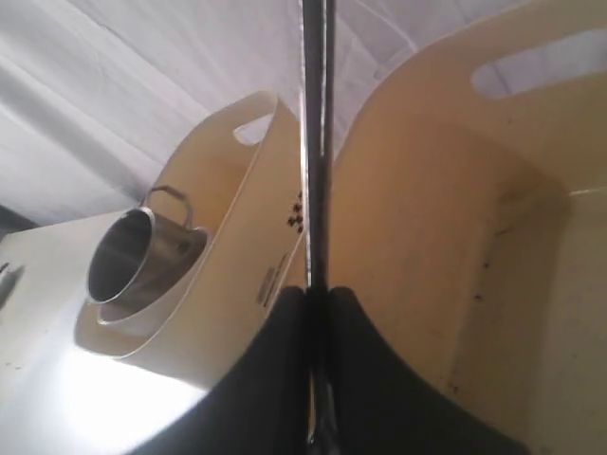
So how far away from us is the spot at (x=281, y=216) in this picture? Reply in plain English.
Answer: From the look of it, the spot at (x=281, y=216) is 12.7 inches from the camera.
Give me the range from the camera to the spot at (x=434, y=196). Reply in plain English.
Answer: The spot at (x=434, y=196) lies at roughly 12.1 inches from the camera.
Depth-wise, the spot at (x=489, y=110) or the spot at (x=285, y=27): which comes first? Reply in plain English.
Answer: Of the spot at (x=489, y=110) and the spot at (x=285, y=27), the shallower in depth is the spot at (x=489, y=110).
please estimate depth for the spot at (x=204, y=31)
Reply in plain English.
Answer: The spot at (x=204, y=31) sits 17.7 inches from the camera.
